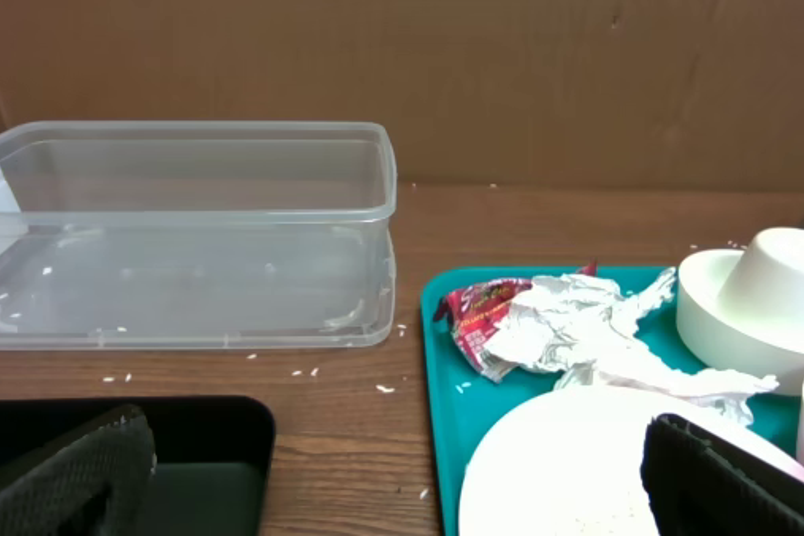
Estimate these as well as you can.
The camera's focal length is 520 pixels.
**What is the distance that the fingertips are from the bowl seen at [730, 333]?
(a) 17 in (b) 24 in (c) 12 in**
(c) 12 in

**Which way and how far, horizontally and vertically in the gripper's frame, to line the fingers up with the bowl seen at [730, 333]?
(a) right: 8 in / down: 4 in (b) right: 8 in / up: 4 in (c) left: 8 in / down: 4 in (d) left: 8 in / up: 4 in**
(a) right: 8 in / down: 4 in

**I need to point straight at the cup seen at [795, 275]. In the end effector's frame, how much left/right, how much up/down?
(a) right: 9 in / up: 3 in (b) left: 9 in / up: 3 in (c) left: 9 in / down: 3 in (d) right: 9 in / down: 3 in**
(d) right: 9 in / down: 3 in

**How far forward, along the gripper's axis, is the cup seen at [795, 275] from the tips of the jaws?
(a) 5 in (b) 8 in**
(b) 8 in

